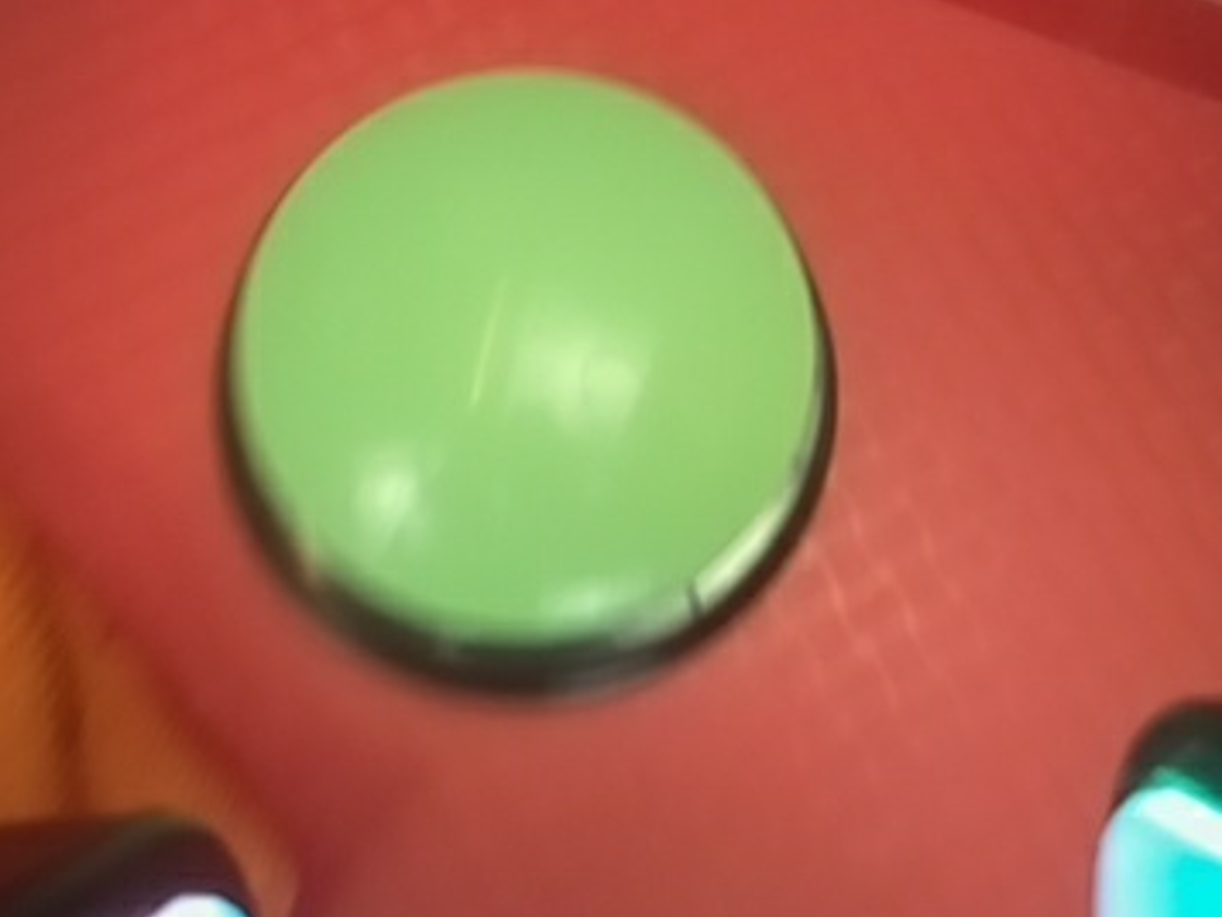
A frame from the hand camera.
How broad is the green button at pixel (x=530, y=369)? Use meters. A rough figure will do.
0.07 m
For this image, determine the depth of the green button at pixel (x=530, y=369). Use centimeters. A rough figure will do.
14 cm
